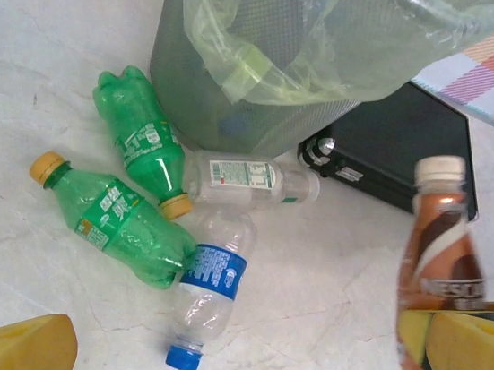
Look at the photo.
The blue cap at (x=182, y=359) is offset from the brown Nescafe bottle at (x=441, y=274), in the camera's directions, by 18.6 centimetres left, 9.3 centimetres down and 8.1 centimetres forward.
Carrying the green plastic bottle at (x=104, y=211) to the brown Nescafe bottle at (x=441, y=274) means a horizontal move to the right in the frame.
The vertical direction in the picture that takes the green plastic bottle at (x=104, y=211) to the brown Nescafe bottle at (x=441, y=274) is down.
